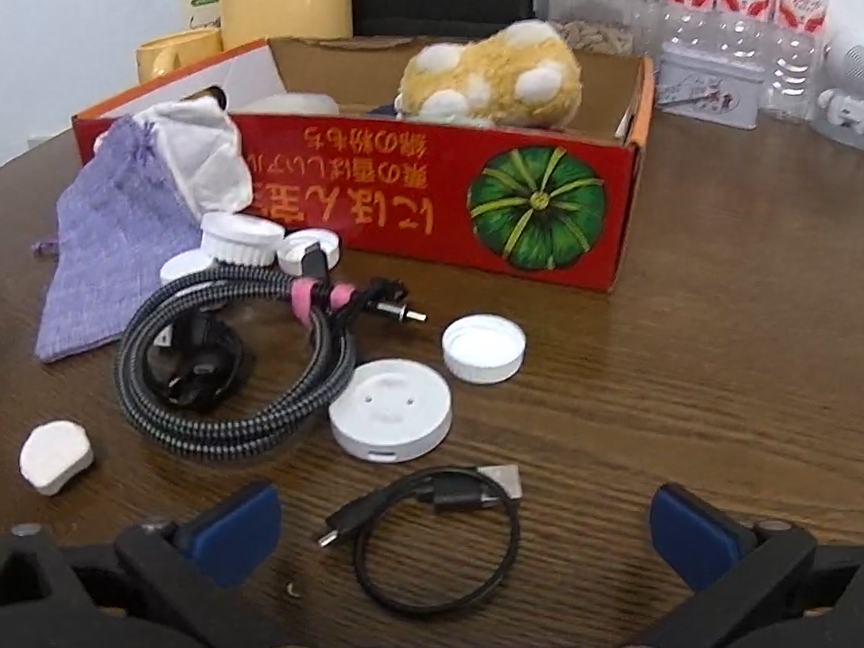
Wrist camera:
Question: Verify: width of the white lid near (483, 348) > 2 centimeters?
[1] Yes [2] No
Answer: [1]

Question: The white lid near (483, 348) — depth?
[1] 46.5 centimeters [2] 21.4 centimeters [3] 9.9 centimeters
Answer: [2]

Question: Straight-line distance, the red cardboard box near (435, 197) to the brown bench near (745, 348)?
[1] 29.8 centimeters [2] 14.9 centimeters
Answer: [2]

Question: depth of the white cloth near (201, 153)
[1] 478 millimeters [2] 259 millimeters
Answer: [2]

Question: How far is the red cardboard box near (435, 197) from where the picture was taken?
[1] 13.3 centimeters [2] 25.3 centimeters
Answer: [2]

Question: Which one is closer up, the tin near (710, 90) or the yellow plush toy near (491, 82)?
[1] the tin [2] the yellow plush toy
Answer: [2]

